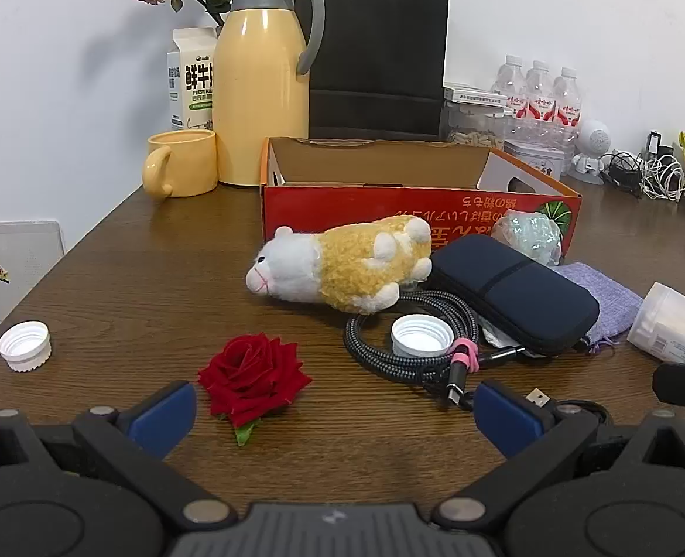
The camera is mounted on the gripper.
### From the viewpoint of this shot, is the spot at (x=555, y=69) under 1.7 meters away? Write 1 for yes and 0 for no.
1

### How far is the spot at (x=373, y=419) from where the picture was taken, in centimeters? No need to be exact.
24 centimeters.

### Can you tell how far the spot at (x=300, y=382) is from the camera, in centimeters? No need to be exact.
23 centimeters.

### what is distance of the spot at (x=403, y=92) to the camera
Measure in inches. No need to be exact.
27 inches.

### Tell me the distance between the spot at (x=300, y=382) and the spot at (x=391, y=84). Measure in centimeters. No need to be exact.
59 centimeters.

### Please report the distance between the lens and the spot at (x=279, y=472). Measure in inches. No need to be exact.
8 inches.

